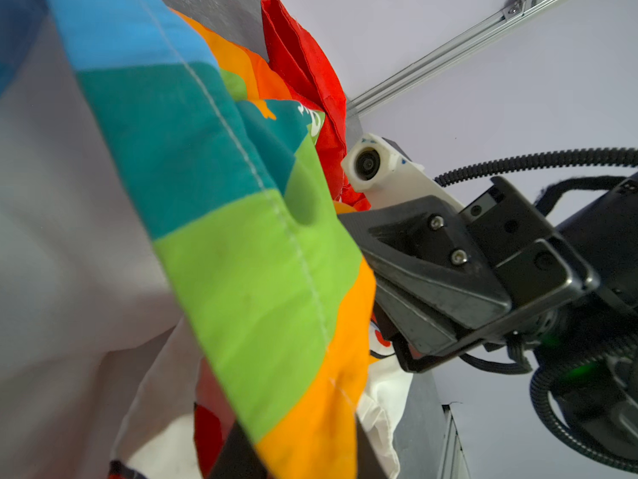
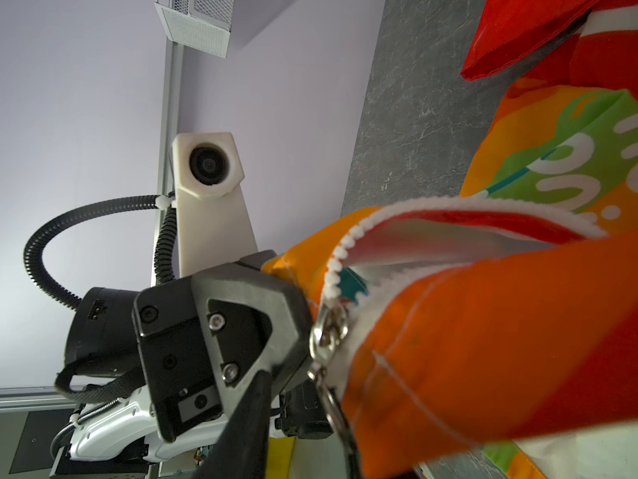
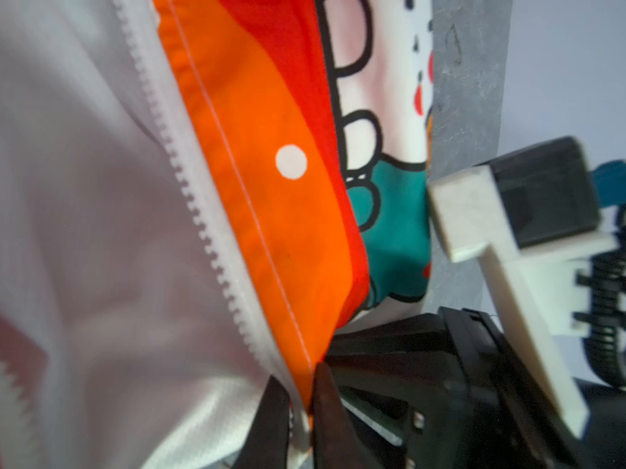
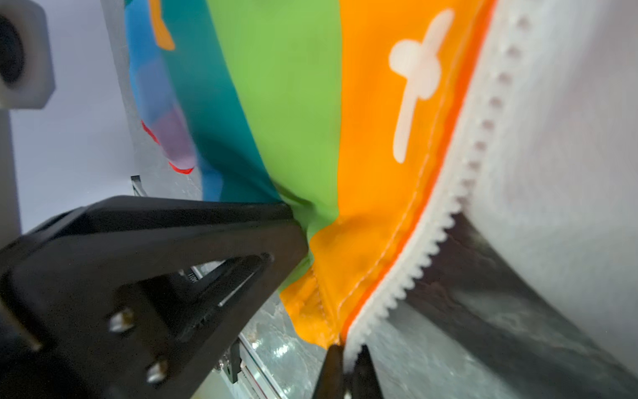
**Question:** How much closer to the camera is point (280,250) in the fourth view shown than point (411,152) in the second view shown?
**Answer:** 298mm

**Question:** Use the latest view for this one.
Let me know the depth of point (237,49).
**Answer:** about 100mm

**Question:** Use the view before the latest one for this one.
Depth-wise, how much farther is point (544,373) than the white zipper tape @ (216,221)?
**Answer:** about 20mm

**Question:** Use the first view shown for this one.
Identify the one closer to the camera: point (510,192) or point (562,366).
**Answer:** point (510,192)

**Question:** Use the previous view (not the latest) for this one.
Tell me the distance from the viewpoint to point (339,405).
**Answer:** about 75mm

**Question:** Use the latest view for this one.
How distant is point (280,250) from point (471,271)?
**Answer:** about 66mm

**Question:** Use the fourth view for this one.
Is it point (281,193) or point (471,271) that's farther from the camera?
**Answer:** point (281,193)

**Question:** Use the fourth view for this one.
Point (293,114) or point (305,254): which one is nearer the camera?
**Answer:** point (293,114)

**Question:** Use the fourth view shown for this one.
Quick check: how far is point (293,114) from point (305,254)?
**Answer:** about 52mm

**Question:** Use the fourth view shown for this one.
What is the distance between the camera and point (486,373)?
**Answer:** about 87mm

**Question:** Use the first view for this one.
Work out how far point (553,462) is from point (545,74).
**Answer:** about 710mm

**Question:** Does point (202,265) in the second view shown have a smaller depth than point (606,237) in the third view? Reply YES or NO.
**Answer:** NO

